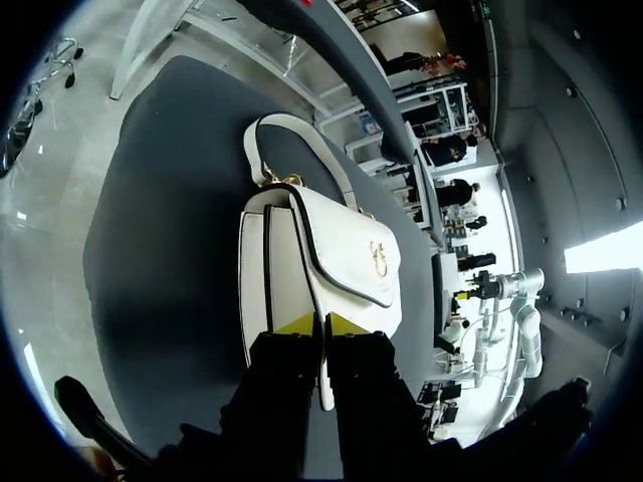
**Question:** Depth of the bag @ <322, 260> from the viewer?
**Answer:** 107 mm from the camera.

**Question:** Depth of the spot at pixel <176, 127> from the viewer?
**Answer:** 113 mm from the camera.

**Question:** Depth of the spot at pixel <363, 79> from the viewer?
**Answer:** 622 mm from the camera.

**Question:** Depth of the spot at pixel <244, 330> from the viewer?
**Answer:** 131 mm from the camera.

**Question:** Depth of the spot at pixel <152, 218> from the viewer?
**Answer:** 99 mm from the camera.

